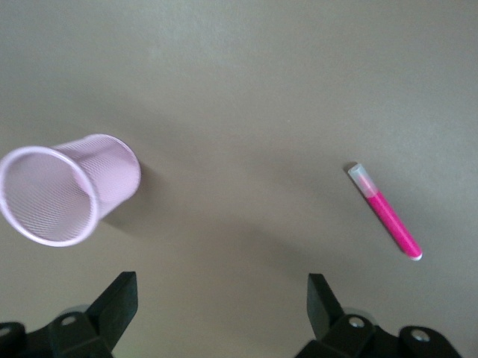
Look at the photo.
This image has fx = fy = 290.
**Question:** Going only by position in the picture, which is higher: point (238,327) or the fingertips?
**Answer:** the fingertips

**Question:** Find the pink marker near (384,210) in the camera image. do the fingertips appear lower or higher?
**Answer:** lower

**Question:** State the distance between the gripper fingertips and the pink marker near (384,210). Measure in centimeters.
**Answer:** roughly 22.7 cm

